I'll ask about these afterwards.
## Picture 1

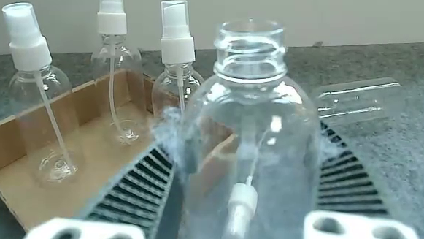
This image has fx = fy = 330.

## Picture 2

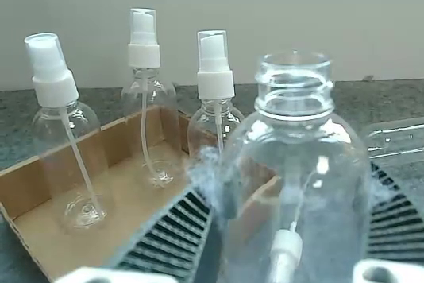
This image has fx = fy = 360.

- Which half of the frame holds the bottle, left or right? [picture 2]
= left
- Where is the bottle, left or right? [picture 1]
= left
